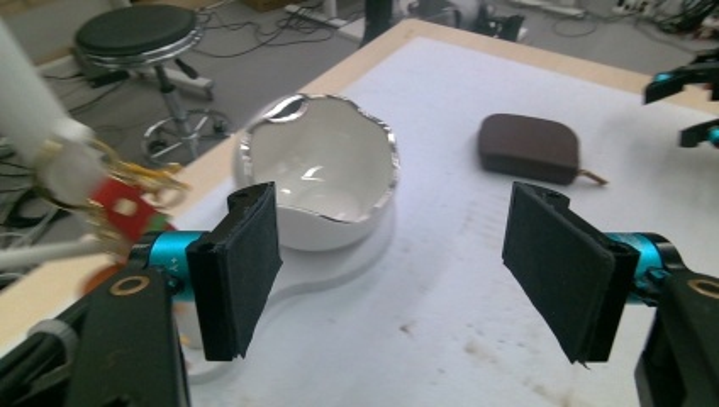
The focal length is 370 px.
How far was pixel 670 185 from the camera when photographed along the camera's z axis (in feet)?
1.30

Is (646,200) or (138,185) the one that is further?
(646,200)

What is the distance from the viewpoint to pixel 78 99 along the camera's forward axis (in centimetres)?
166.3

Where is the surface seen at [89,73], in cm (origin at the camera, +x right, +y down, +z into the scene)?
(-131.1, -63.0, 176.7)

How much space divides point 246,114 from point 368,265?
1.39 meters

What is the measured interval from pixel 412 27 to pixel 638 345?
2.092ft

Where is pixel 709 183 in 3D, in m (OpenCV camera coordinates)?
(0.382, -0.022, 0.399)

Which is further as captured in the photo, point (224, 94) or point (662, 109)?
point (224, 94)

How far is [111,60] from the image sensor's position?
0.92 metres

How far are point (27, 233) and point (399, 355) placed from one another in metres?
1.37

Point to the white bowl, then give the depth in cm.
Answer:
(317,182), 35.3 cm

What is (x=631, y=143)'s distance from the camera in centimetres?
44.8

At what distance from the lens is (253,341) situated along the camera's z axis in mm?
281

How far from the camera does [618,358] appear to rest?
27.2 cm

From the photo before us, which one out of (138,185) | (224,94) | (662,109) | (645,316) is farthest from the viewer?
(224,94)

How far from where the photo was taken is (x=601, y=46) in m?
1.93

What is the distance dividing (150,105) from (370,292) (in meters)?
1.70

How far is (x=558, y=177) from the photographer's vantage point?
38.8 cm
